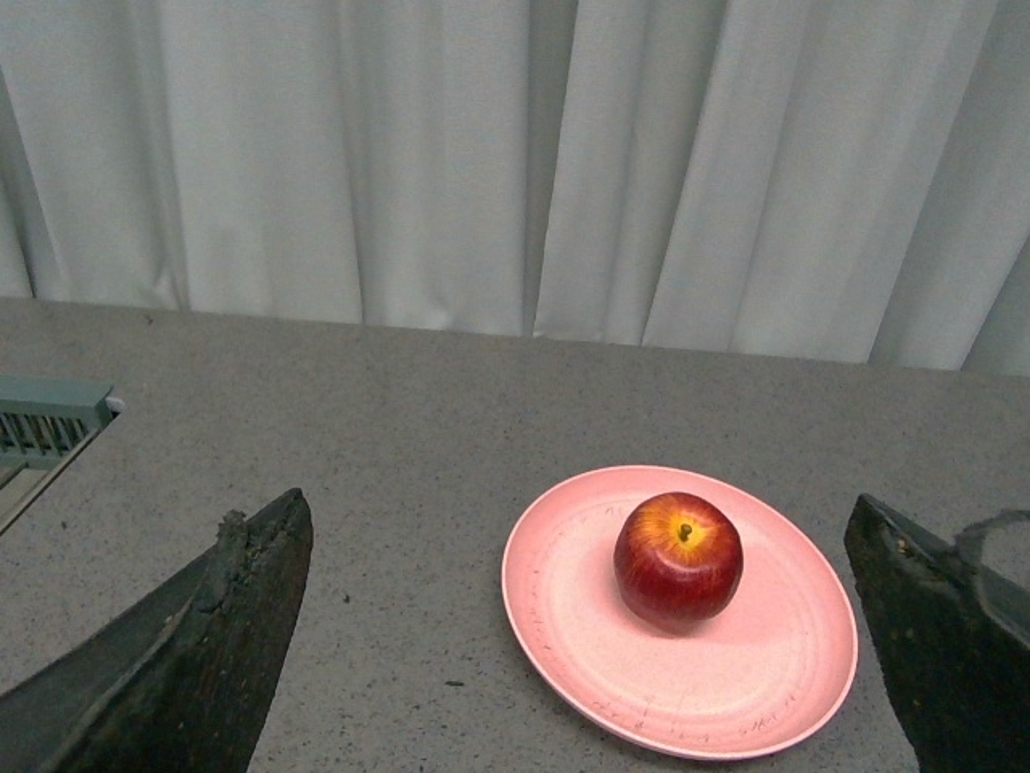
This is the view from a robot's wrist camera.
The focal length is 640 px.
the apple measured width:
7.6 cm
d(the plate @ column 789, row 678, the apple @ column 676, row 558):
10.3 cm
